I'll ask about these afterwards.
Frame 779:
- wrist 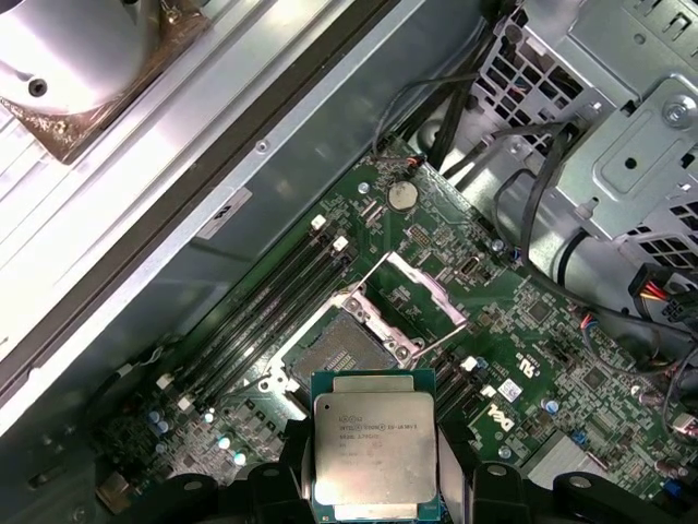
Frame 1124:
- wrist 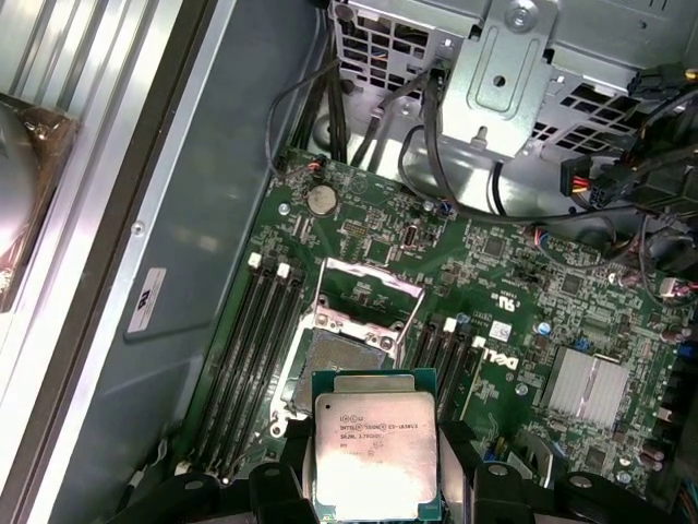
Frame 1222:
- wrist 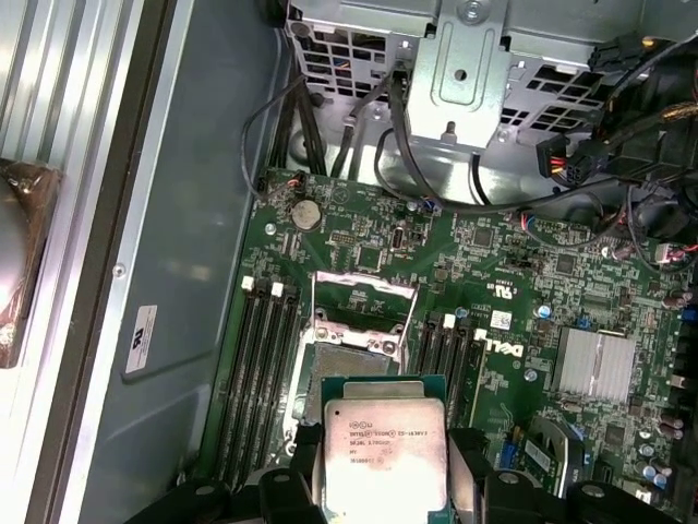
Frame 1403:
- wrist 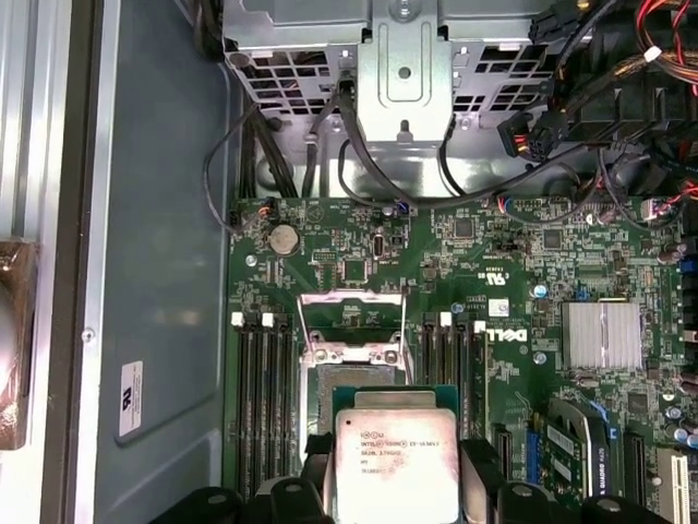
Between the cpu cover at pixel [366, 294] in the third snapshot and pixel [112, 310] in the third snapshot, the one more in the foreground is pixel [112, 310] in the third snapshot.
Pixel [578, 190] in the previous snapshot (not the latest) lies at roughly 27.6 centimeters from the camera.
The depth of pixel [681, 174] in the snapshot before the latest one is 22.9 centimeters.
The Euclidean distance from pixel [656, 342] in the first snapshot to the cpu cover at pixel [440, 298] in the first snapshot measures 15.6 centimeters.
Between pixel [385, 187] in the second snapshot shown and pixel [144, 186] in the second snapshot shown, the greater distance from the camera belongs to pixel [385, 187] in the second snapshot shown.
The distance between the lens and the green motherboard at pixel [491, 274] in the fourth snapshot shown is 28.9 centimeters.
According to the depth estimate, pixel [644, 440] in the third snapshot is 28.4 centimeters from the camera.
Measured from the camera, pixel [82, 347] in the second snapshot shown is 15.2 centimeters away.
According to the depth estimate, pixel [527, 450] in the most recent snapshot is 27.8 centimeters from the camera.
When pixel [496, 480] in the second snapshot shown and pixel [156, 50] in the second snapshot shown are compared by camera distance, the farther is pixel [156, 50] in the second snapshot shown.
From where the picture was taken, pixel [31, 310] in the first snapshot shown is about 32.3 centimeters away.
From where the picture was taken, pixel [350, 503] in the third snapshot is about 14.0 centimeters away.
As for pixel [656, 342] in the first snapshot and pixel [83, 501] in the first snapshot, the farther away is pixel [656, 342] in the first snapshot.
